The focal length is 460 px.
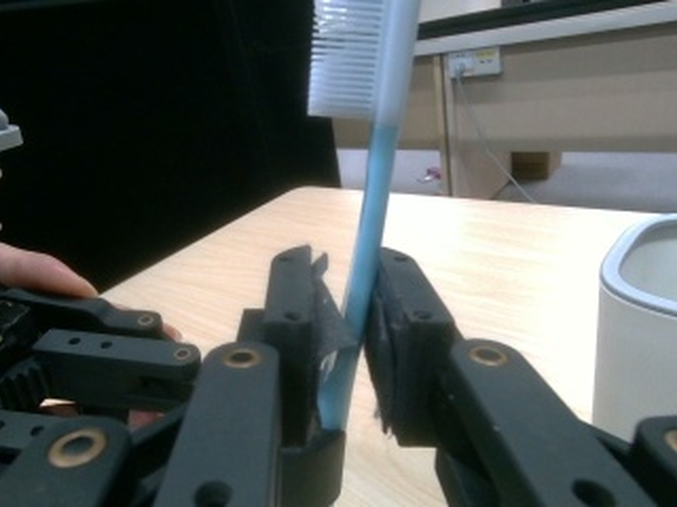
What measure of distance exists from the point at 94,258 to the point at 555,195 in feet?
6.011

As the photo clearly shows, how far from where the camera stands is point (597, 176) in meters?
2.171

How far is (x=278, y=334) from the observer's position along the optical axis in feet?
0.251

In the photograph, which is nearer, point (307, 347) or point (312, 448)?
point (307, 347)

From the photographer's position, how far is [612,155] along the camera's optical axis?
2.356 m

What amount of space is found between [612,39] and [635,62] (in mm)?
92

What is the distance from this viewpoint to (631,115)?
143.1 centimetres

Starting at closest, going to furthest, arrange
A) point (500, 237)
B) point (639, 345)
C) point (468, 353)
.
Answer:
point (468, 353)
point (639, 345)
point (500, 237)

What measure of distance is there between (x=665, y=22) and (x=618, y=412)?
1493 mm

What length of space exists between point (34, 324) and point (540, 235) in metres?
0.415

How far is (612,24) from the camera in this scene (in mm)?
1331

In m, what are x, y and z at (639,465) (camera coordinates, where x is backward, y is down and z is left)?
(-0.060, 0.026, -0.037)

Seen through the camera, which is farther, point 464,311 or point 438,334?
point 464,311

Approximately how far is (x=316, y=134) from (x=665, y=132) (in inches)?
40.01

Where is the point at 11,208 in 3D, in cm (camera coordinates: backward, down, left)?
(-102.3, -10.8, 77.8)

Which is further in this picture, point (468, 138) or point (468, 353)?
point (468, 138)

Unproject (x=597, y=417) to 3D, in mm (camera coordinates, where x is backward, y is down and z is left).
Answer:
(-203, 69, -108)

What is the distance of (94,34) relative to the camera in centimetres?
111.8

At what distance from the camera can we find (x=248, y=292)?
1.425 ft

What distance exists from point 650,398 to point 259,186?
4.992 feet

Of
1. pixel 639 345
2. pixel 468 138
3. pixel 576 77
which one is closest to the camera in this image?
pixel 639 345

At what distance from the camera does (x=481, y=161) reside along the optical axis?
1891 mm

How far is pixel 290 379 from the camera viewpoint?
0.078m
